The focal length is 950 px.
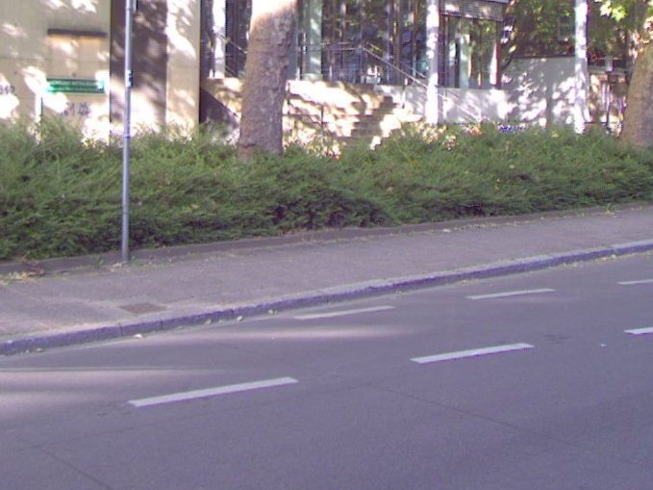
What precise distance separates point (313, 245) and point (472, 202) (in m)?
3.73

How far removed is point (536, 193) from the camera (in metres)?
14.3

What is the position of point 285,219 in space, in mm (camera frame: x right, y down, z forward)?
(-476, -283, 10884)

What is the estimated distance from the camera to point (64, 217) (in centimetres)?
921

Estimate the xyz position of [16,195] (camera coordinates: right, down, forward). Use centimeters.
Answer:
(-298, -44, 901)

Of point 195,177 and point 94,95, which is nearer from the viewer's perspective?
point 195,177

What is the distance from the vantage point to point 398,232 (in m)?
11.9

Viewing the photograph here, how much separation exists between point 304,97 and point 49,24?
249 inches

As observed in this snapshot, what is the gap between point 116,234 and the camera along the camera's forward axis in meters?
9.44

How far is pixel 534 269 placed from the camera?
1054cm

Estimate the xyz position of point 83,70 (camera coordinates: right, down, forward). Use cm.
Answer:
(-462, -315, 1762)

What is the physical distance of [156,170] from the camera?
10.4 m

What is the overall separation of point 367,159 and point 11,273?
634 cm

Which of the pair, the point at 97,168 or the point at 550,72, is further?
the point at 550,72

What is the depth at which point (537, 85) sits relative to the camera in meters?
44.5

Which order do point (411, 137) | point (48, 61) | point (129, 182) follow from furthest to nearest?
1. point (48, 61)
2. point (411, 137)
3. point (129, 182)

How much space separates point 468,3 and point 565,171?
1982cm

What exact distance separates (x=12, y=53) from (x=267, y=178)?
8.03 metres

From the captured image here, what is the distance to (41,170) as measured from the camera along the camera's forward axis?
9630 mm

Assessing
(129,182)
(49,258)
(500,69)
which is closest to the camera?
(49,258)

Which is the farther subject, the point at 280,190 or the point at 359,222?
the point at 359,222

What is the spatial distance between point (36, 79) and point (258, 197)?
8.16 m

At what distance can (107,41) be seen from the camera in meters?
17.9
